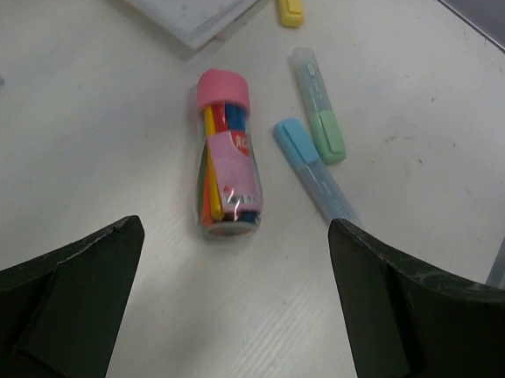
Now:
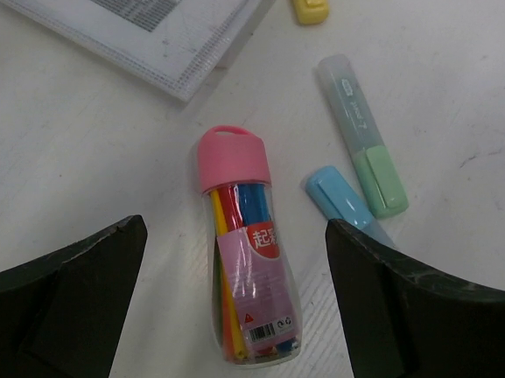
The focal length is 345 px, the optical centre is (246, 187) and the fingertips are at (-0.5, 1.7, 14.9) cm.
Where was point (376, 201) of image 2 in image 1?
[324, 148]
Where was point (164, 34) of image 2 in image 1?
[184, 2]
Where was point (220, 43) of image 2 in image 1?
[225, 18]
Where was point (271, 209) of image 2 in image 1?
[248, 131]
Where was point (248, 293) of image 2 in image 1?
[228, 174]
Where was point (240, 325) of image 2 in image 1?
[219, 191]
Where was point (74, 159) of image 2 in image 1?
[94, 78]
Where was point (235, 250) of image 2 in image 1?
[221, 144]
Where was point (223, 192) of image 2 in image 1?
[215, 108]
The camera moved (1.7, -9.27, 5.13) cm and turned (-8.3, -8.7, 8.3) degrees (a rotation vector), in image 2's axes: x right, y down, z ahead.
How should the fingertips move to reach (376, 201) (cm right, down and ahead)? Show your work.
Same point in image 1: (324, 148)
Lens distortion: small
Corrected for the turn = (324, 148) rotated by (8.3, 8.7, -8.3) degrees = (374, 77)
Parallax in y = 77 − 201 = -124 px
Pixels from centre = 77 − 187 = -110 px
Depth = (focal length × move down − pixels from centre × move ahead) / parallax = (345 × (-9.27) − (-110) × 5.13) / (-124) = (-3198.15 − (-564.3)) / (-124) = -2633.85 / (-124) = 21.2 cm
Right of the camera = (x − centre x) × depth / focal length = (376 − 246) × 21.2 / 345 = 8.0 cm
Down from the camera = (y − centre y) × depth / focal length = (201 − 187) × 21.2 / 345 = 0.9 cm
From the fingertips = (right, down, depth) − fingertips = (8.0, 0.9, 21.2) − (-0.5, 1.7, 14.9) = (8.5, -0.8, 6.3) cm
Would closing now pinch that exact spot? no
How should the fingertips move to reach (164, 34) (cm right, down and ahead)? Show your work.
Same point in image 1: (184, 2)
Lens distortion: small
Corrected for the turn = (184, 2) rotated by (8.3, 8.7, -8.3) degrees = (202, -55)
Parallax in y = -55 − 34 = -89 px
Pixels from centre = -55 − 187 = -242 px
Depth = (focal length × move down − pixels from centre × move ahead) / parallax = (345 × (-9.27) − (-242) × 5.13) / (-89) = (-3198.15 − (-1241.46)) / (-89) = -1956.69 / (-89) = 22.0 cm
Right of the camera = (x − centre x) × depth / focal length = (164 − 246) × 22.0 / 345 = -5.2 cm
Down from the camera = (y − centre y) × depth / focal length = (34 − 187) × 22.0 / 345 = -9.8 cm
From the fingertips = (right, down, depth) − fingertips = (-5.2, -9.8, 22.0) − (-0.5, 1.7, 14.9) = (-4.7, -11.5, 7.1) cm
Would closing now pinch that exact spot? no
